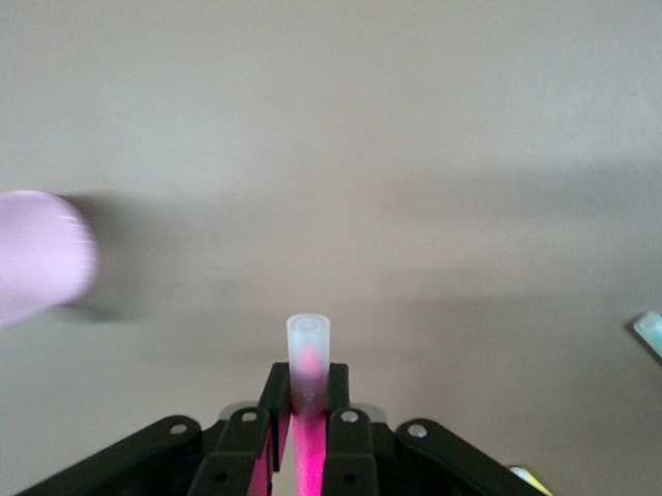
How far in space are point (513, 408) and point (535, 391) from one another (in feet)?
0.062

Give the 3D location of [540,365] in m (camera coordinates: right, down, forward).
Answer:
(0.135, 0.074, 0.261)

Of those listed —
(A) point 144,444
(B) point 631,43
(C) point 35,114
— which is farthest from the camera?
(C) point 35,114

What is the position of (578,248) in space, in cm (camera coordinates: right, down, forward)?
(15.0, -0.2, 24.4)

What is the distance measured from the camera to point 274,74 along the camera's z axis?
0.241m

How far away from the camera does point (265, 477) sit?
10.8 cm

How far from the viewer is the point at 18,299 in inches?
8.60

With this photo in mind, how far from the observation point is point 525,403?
0.267m

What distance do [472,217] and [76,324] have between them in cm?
28.5

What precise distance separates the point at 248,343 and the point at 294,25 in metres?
0.205

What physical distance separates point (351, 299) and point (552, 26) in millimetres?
196

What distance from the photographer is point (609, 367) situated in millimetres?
257

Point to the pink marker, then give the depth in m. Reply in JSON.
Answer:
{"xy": [307, 389], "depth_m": 0.146}

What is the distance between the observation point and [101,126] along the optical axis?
25.7 cm

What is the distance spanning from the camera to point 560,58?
8.80 inches

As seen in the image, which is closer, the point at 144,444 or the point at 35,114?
the point at 144,444

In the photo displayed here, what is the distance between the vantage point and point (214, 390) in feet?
0.946

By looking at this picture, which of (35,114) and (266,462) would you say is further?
(35,114)
